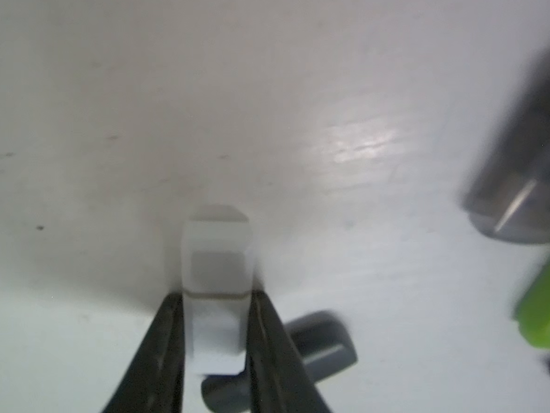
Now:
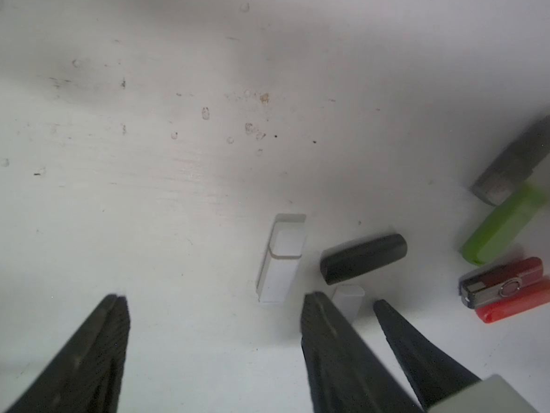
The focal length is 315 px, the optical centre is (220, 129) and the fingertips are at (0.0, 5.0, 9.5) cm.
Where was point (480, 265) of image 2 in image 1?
out of view
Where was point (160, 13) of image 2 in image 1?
out of view
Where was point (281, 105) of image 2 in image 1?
out of view
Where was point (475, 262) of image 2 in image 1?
[543, 345]
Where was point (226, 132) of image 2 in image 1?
out of view
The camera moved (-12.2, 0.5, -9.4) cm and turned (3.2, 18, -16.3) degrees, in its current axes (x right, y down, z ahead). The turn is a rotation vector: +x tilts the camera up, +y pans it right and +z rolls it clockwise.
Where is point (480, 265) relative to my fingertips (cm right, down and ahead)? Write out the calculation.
Match in image 1: out of view, so can't triangulate
Estimated depth ~ 20.5 cm
Right of the camera ~ 17.0 cm
Down from the camera ~ 8.3 cm
Offset = (right, down, depth) - fingertips = (17.0, 8.3, 20.5) - (0.0, 5.0, 9.5) = (17.0, 3.3, 11.0) cm
If I closed now, would that point be between the fingertips? no
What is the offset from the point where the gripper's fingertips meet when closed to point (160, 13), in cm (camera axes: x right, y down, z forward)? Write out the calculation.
Match in image 1: out of view, so can't triangulate
Estimated depth ~ 12.2 cm
Right of the camera ~ -2.3 cm
Down from the camera ~ -4.2 cm
Offset = (right, down, depth) - fingertips = (-2.3, -4.2, 12.2) - (0.0, 5.0, 9.5) = (-2.3, -9.2, 2.7) cm
If I closed now, would that point be between the fingertips? no
